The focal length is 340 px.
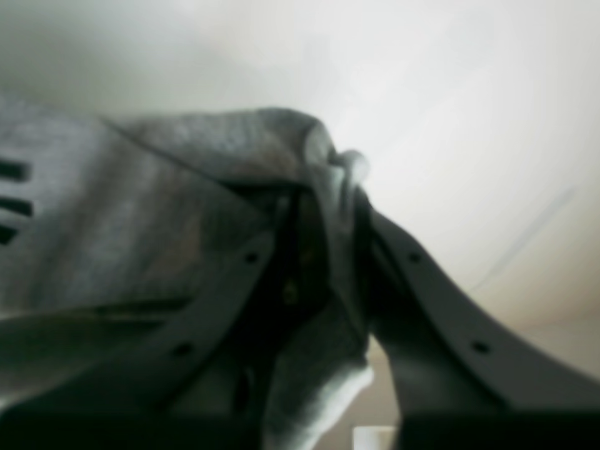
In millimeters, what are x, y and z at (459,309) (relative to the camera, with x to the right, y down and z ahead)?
(32, 17, 65)

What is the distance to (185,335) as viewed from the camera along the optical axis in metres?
0.064

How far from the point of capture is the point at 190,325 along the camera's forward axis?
67mm

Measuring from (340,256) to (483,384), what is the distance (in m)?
0.054

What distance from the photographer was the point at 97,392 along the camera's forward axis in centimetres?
5.1

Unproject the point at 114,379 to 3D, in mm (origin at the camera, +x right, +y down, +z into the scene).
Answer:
(-28, 23, 54)

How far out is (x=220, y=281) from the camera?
81 millimetres

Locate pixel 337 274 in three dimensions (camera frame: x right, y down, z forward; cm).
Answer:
(1.1, 1.4, 9.7)

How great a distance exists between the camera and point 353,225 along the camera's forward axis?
0.328 ft

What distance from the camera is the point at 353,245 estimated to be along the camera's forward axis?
99mm

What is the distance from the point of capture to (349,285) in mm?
97

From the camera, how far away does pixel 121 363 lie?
0.189ft

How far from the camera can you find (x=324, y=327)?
0.097 meters
